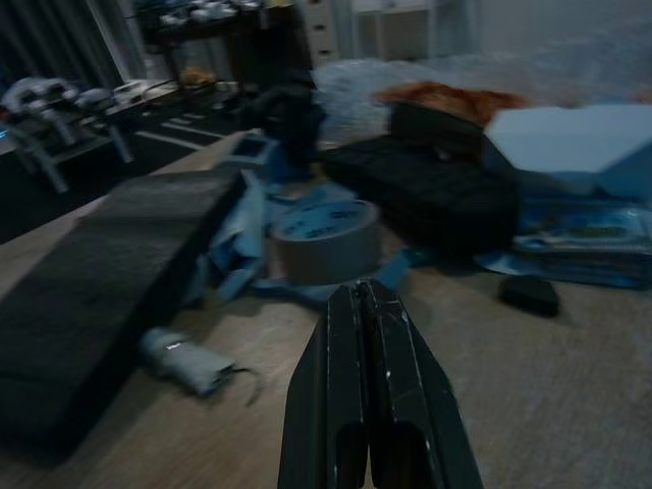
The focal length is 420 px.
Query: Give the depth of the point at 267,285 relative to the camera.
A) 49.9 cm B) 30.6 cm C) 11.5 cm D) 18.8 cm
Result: B
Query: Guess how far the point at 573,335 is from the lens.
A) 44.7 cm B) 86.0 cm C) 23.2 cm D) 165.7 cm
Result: C
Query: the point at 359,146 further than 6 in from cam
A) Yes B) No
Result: A
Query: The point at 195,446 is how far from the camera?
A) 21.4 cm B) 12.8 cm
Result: A
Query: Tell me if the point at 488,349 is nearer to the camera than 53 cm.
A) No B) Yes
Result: B
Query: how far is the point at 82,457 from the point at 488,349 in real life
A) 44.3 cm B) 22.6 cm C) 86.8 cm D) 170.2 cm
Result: B
